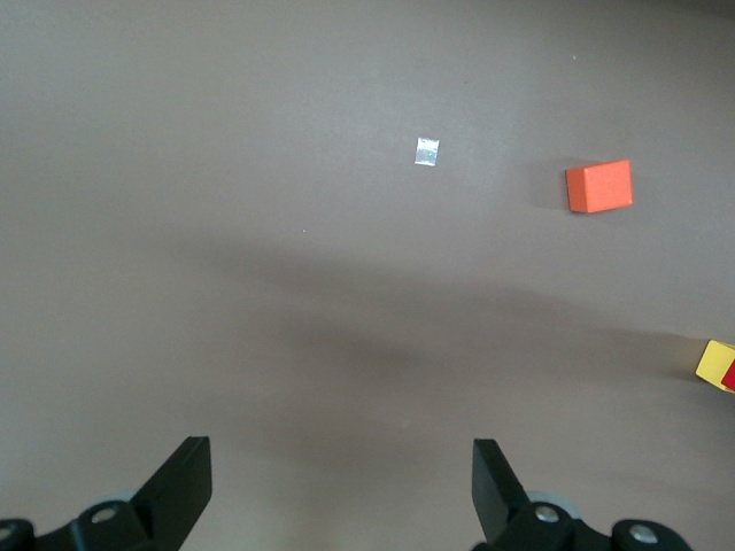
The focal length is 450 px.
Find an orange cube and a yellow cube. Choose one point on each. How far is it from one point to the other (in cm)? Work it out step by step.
Orange cube: pixel (601, 186), depth ≈ 47.8 cm
Yellow cube: pixel (718, 358), depth ≈ 54.4 cm
Offset across the image ≈ 26.8 cm
Depth offset = 54.4 - 47.8 = 6.6 cm
Straight-line distance = √(offset across the image² + depth offset²) = √(26.8² + 6.6²) = 27.6 cm
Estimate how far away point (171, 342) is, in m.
0.572
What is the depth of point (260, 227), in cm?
54.0
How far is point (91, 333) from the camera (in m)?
0.571
